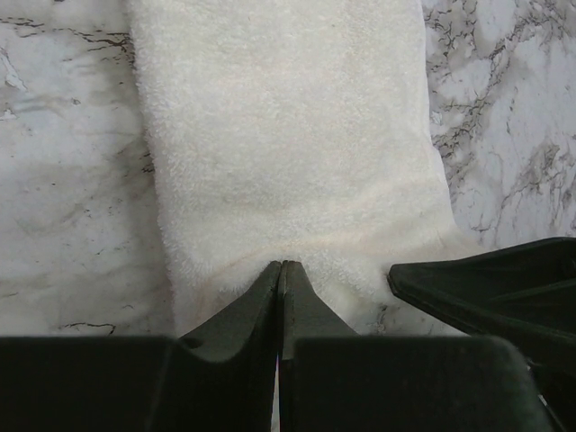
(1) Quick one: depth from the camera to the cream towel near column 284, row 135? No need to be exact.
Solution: I'd say 15 centimeters.
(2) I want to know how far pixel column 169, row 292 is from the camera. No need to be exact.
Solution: Around 13 centimeters.
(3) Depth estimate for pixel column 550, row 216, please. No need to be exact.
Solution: Its depth is about 35 centimeters.
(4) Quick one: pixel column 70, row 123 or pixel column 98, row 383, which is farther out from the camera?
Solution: Probably pixel column 70, row 123.
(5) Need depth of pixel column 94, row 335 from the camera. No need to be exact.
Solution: Somewhere near 12 centimeters.
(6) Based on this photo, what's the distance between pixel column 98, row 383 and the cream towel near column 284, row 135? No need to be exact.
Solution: They're about 13 centimeters apart.
